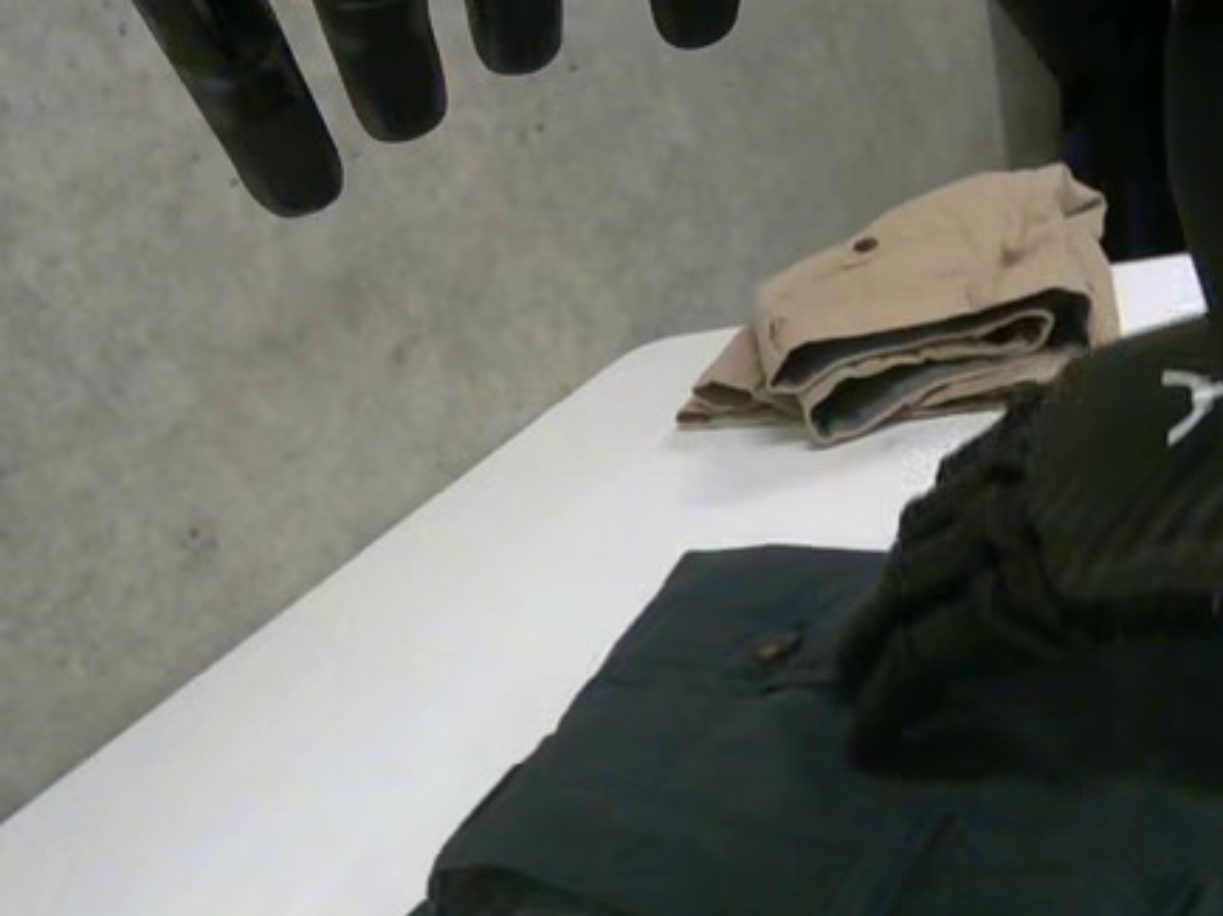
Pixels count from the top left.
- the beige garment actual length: 24.6 centimeters.
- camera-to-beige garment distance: 61.7 centimeters.
